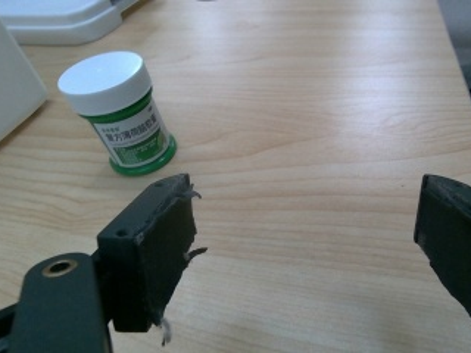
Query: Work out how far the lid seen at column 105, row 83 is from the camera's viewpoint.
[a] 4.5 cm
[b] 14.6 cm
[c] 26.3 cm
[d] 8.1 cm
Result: b
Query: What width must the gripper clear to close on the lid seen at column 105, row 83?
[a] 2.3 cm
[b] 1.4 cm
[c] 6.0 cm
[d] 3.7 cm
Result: d
